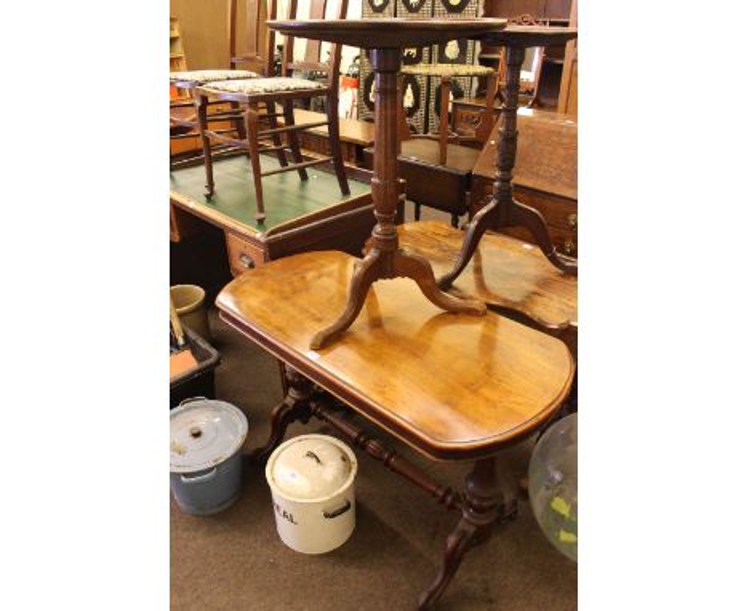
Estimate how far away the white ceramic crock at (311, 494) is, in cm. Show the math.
Opposite edges: (311, 433), (311, 554)
Physical size ≈ 32.3 cm
Size in the image = 554 − 433 = 121 px
Focal length ≈ 570 px
Depth = focal length × physical size ÷ size in the image = 570 × 32.3 ÷ 121 = 152.2 cm
